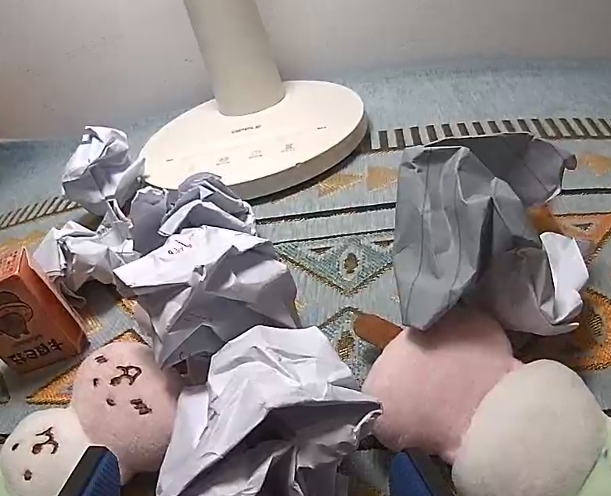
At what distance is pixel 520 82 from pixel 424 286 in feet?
0.917

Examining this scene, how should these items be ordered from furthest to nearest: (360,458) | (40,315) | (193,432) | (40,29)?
(40,29)
(40,315)
(360,458)
(193,432)

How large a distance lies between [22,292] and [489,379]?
176 millimetres

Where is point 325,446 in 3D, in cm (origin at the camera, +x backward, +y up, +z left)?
(-10.5, -4.5, -0.5)

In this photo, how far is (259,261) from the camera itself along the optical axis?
15.6 cm

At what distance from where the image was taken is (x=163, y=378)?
14.7 centimetres

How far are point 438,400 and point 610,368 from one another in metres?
0.076

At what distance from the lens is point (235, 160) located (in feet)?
0.914

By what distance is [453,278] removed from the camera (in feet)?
0.433

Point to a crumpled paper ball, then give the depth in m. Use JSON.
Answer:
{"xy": [267, 447], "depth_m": 0.101}

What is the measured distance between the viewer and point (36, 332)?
0.612ft

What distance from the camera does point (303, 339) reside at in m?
0.129

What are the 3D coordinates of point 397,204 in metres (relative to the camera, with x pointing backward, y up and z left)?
(-0.154, 0.014, -0.030)

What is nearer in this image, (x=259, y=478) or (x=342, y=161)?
(x=259, y=478)

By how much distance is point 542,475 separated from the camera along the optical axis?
0.327 feet

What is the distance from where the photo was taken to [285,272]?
0.158m

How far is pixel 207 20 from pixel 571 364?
0.283m

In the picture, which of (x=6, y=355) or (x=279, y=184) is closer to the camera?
(x=6, y=355)
